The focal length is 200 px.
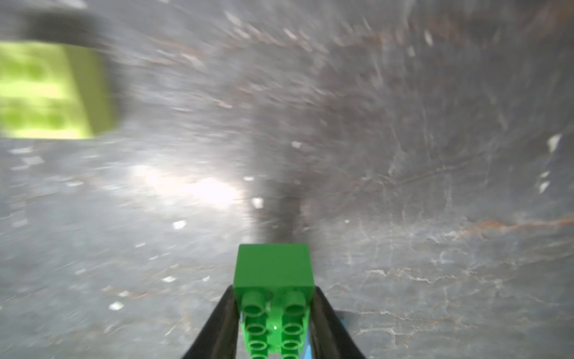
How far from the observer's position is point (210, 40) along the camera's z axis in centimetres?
8.5

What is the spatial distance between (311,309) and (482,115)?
0.117 meters

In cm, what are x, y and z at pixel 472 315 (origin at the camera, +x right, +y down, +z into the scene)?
(15.5, 9.9, 15.8)

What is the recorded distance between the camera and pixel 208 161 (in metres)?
0.107

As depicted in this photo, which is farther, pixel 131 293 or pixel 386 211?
pixel 131 293

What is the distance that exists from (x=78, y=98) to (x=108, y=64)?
0.021 meters

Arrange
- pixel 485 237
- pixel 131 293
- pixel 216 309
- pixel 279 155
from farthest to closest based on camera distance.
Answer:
pixel 131 293, pixel 485 237, pixel 279 155, pixel 216 309

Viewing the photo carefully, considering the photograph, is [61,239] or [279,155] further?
[61,239]

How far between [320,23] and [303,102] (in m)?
0.029

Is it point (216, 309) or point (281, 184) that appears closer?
point (216, 309)

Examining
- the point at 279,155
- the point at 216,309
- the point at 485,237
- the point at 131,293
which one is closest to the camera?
the point at 216,309

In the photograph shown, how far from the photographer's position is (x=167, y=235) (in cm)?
12.8

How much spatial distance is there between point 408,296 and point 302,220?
0.105 m

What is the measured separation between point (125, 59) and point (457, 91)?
0.151 metres

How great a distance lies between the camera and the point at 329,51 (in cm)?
8.7

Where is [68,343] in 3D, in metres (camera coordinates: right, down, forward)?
(-0.186, 0.136, 0.179)

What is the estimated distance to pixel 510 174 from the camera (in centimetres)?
11.0

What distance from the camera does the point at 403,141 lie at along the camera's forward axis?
0.102m

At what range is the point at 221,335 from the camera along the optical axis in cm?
6.3

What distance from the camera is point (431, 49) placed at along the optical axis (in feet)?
0.283

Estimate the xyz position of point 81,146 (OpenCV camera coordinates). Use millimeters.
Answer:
(-102, -16, 105)

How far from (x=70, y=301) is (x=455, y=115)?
278 millimetres

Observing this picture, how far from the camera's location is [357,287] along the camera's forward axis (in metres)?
0.147
